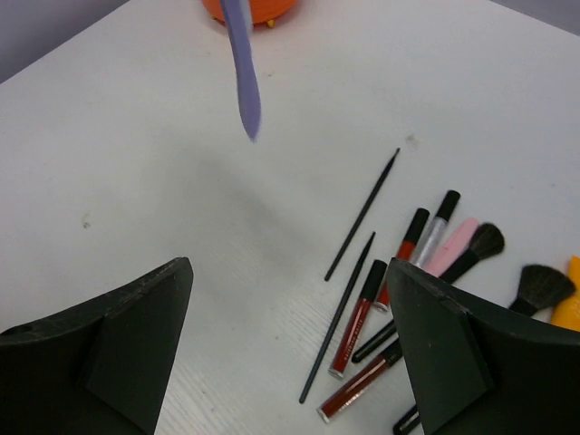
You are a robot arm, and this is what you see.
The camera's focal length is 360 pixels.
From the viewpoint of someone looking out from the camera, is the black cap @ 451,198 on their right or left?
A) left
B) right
B)
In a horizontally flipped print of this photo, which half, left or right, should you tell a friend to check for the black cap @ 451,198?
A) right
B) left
B)
